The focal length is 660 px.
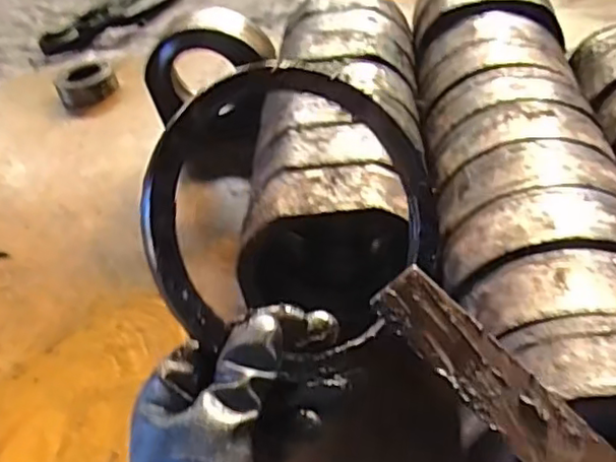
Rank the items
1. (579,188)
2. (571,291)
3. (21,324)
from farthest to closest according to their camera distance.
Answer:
(21,324)
(579,188)
(571,291)

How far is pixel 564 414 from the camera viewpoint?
0.335 meters

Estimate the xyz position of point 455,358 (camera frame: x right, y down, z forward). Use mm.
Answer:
(81, 71, 363)

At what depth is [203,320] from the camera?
0.359 metres

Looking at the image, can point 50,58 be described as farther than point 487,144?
Yes

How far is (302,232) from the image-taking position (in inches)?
44.37

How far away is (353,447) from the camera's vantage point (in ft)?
3.242

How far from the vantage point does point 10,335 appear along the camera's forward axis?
123.7cm

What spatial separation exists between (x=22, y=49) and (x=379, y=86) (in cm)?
160.5

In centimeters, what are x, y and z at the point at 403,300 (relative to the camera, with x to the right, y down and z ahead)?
(5.6, 4.1, 38.6)

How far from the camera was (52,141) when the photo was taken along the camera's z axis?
173.0 centimetres

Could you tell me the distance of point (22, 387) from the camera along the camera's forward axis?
114.8cm

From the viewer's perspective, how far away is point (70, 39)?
2.242 meters

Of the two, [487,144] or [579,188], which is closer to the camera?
[579,188]

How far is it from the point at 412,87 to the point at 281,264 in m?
0.440

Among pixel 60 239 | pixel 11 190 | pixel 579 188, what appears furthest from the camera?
pixel 11 190

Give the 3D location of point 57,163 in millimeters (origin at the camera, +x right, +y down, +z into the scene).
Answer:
(-632, -169, 1658)

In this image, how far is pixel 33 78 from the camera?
76.86 inches

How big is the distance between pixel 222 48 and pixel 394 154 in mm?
1170

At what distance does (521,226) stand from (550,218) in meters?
0.037

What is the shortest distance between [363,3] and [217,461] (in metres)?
1.304

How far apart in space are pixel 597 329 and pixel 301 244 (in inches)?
21.09

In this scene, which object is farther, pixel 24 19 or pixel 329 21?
pixel 24 19
